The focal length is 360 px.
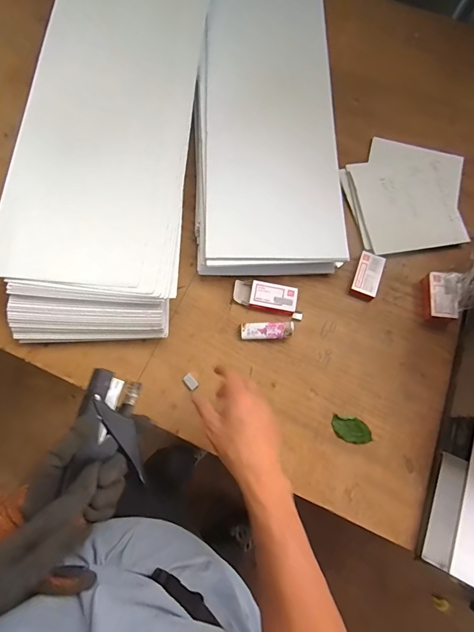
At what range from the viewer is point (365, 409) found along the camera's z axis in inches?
20.53

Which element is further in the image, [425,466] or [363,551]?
[363,551]

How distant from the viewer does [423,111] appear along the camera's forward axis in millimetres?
649

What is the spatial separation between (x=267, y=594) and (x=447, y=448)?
12.00 inches

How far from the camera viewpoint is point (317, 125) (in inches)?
23.47

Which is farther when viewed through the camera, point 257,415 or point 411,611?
point 411,611

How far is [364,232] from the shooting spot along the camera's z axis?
0.585 meters

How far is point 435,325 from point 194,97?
52.0 cm

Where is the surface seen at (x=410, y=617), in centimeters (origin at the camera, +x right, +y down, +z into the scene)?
(56.3, 97.8, 124.3)

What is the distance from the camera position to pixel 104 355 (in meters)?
0.525

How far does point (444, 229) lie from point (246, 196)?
320mm

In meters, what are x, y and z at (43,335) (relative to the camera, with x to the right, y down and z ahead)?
(-0.276, 0.028, 0.512)

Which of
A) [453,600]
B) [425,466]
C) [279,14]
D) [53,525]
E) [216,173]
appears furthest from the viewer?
[453,600]

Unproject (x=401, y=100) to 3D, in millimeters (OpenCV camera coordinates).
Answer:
(297, -389, 655)

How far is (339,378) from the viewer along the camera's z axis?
53.0 centimetres

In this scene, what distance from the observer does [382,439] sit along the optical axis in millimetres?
510

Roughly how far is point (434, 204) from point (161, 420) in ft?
1.784

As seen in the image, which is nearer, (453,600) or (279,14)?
(279,14)

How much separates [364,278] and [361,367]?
0.437ft

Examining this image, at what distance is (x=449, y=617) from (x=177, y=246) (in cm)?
148.8

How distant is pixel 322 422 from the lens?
20.13 inches

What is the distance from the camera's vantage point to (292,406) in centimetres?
51.3

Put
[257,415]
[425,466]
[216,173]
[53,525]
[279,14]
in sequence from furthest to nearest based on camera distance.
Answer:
[279,14] → [216,173] → [425,466] → [257,415] → [53,525]
